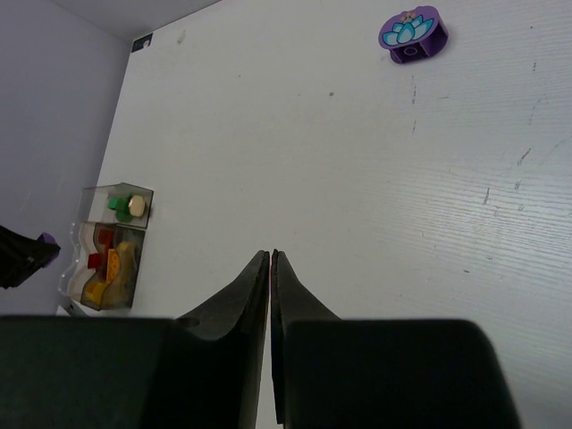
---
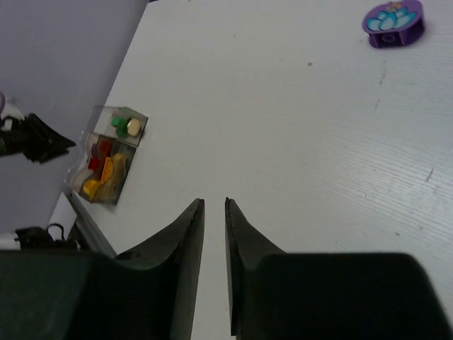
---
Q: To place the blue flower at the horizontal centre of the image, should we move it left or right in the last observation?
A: Left.
